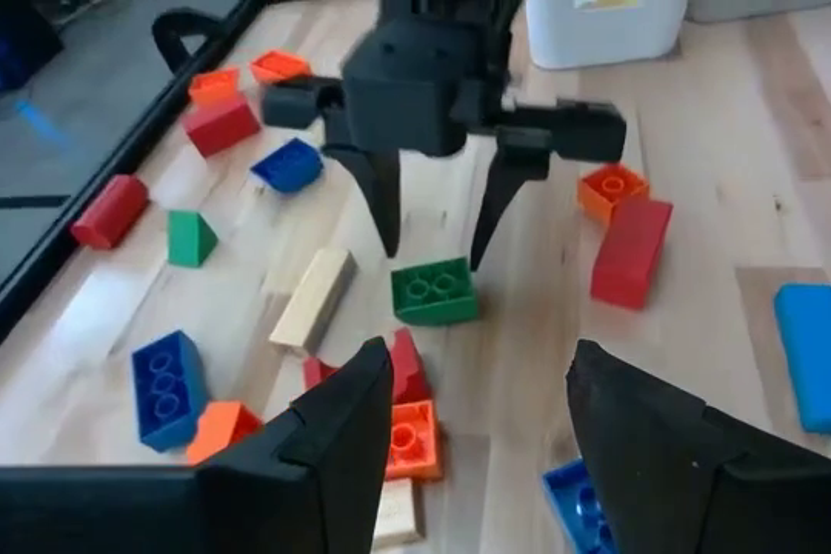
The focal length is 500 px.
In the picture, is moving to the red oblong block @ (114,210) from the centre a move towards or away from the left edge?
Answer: Towards
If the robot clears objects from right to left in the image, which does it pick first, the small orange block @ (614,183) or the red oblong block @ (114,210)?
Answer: The small orange block
